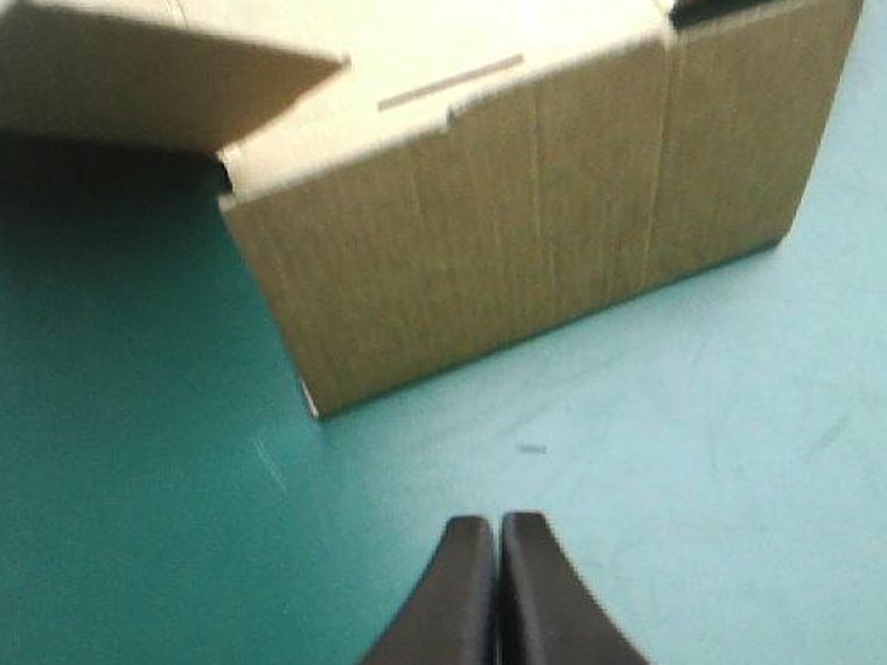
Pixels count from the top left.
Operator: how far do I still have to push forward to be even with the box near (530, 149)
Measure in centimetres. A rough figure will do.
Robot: around 12 centimetres
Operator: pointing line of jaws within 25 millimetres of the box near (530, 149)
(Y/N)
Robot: N
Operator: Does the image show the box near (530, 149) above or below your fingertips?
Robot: above
